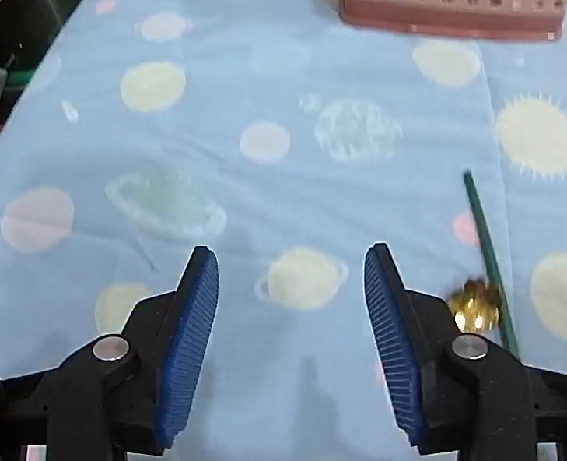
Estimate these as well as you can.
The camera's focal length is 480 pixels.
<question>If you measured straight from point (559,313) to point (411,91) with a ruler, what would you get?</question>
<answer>16.8 centimeters</answer>
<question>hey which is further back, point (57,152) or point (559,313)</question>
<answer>point (57,152)</answer>
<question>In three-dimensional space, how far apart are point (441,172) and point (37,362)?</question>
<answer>24.5 centimeters</answer>
